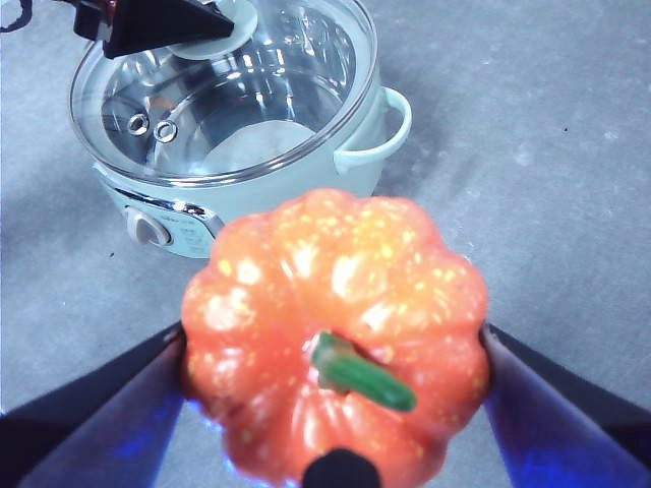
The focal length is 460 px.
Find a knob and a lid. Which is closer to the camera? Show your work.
Knob: pixel (145, 229), depth ≈ 34.4 cm
Lid: pixel (166, 117), depth ≈ 45.1 cm
Compare the depths: 34.4 < 45.1
Answer: knob
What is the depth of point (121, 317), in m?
0.411
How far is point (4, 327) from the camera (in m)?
0.418
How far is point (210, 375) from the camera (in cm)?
9.6
